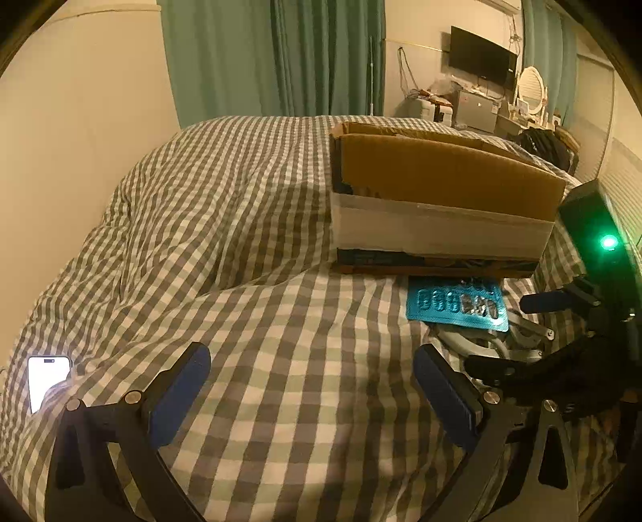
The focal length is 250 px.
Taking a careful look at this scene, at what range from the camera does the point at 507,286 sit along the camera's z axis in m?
0.209

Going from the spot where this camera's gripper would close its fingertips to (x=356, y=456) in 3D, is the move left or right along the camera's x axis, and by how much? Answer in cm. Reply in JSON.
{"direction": "right", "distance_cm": 2.1}

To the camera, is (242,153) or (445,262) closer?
(445,262)

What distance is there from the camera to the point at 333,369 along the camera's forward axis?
0.129 metres

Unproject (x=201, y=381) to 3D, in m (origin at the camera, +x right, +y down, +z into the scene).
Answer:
(-0.048, 0.046, 0.092)

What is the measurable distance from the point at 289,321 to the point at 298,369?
0.103ft

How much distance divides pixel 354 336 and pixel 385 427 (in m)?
0.062

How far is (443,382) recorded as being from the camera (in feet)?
0.250

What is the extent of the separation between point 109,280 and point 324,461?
34.5 centimetres

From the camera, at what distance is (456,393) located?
2.63 inches

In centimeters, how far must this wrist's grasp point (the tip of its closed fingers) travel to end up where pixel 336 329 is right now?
2.6

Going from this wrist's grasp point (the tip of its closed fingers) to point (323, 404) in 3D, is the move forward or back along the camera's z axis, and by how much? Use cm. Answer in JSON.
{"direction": "back", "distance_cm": 2.1}

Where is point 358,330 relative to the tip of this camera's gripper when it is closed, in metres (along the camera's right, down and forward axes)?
(0.030, 0.002, 0.027)

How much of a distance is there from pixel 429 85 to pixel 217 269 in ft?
7.617

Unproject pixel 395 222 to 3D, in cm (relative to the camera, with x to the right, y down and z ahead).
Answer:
(5.8, -3.7, 16.4)

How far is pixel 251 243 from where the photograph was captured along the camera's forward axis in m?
0.270

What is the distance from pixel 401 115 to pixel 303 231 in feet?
7.153

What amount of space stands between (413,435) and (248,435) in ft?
0.284

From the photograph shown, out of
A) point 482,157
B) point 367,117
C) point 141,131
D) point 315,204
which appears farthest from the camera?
point 367,117

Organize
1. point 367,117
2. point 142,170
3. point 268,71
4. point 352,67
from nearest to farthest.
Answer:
1. point 142,170
2. point 367,117
3. point 268,71
4. point 352,67

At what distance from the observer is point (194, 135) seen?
41.8cm

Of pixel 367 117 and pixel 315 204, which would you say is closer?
pixel 315 204

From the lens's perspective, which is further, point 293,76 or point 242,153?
point 293,76

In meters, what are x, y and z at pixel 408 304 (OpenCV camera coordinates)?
(0.078, 0.024, 0.189)

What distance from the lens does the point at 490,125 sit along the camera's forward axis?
1.335 m

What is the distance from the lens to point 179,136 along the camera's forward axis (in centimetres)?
42.6

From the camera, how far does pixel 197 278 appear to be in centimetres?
22.4
